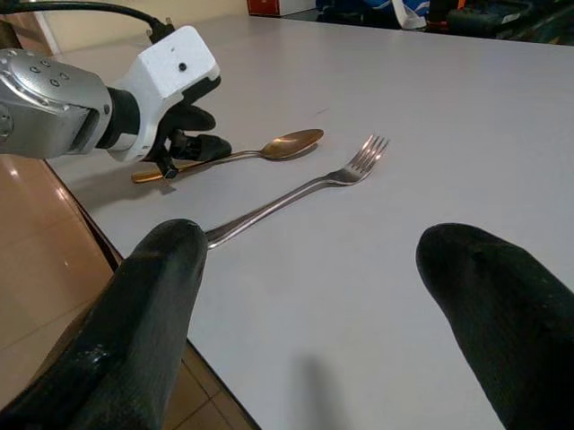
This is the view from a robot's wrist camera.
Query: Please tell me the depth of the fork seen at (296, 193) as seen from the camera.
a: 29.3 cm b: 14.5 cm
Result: a
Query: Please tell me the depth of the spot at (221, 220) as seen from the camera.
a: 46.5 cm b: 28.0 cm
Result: b
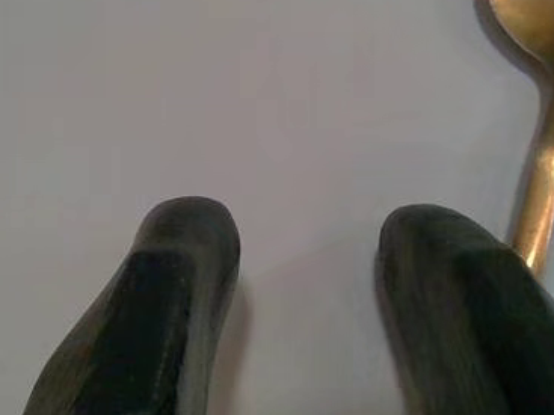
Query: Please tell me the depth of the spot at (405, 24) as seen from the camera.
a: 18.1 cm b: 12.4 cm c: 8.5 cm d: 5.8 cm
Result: b
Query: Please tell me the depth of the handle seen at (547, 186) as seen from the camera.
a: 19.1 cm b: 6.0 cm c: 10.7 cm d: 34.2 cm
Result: c
